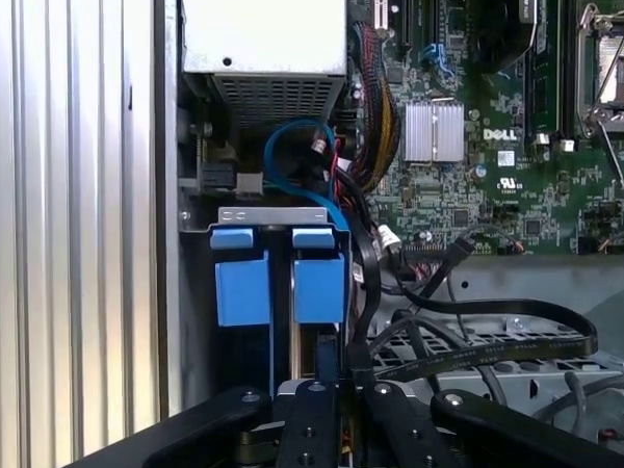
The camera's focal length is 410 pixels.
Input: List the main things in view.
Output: circuit board, cables, vented metal box, blue plastic pieces, silver heatsink, ridged metal, black gripper
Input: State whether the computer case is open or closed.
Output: open
Input: How far is point (x=211, y=359) from me, looking through this camera?
Output: 0.225 m
Input: the depth at the point at (x=319, y=277)?
Output: 0.168 m
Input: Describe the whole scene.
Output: The inside of a desktop computer is seen from above, with a green circuit board at the upper right, a metal box with a vented side at the top, and bundles of cables. Blue plastic pieces sit in a dark bay near the middle, and ridged metal runs down the left side. Black gripper fingers reach in from the bottom edge.
Input: What depth does the camera see point (x=283, y=63) at?
Output: 0.156 m
